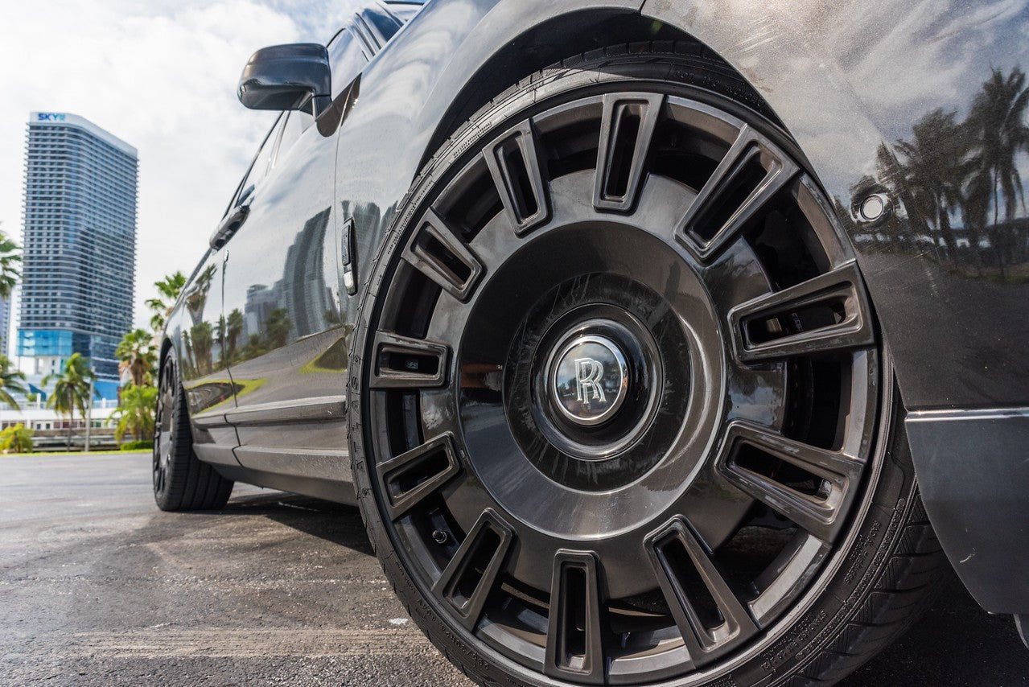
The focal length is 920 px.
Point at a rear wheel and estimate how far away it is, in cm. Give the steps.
Location: (180, 454)
Opposite edges: (166, 355), (195, 509)
Size in pixels = sqrt((195 - 166)**2 + (509 - 355)**2) = 157 px
Real size ~ 71.5 cm
Distance from the camera = focal length * real size / size in pixels = 920 * 71.5 / 157 = 419.0 cm
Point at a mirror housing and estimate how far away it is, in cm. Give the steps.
Location: (286, 78)
Opposite edges: (239, 87), (331, 71)
Size in pixels = sqrt((331 - 239)**2 + (87 - 71)**2) = 93 px
Real size ~ 26.9 cm
Distance from the camera = focal length * real size / size in pixels = 920 * 26.9 / 93 = 266.1 cm
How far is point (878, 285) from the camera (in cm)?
136.8
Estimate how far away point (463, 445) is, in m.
1.770
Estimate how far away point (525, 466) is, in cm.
174.7
